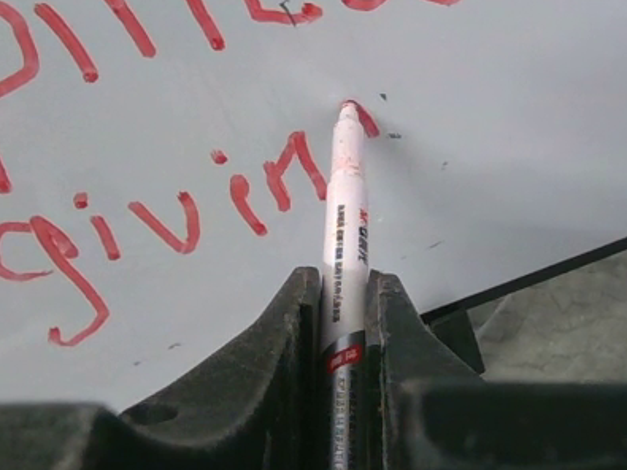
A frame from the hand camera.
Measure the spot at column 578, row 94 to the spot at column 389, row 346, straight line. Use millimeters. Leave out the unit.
116
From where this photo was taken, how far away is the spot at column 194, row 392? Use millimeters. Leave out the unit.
90
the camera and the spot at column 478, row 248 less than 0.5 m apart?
yep
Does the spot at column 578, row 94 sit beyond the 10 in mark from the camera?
nope
